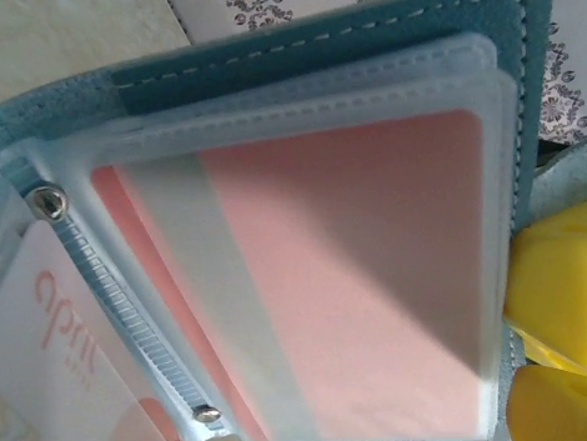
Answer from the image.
A hand sweeping in sideways from the right side of the frame would come level with which one first, the credit cards at [316, 319] or the printed card at [43, 406]?
=> the credit cards
Would a left-to-right scan of this photo reach the printed card at [43, 406] before the pink card at [391, 267]?
=> yes
If you slide a card upward over the picture from the bottom, which of the credit cards at [316, 319] or the printed card at [43, 406] disappears later?
=> the credit cards
If this photo were rotated 180 degrees, which side would the pink card at [391, 267] be on, left or right?
=> left
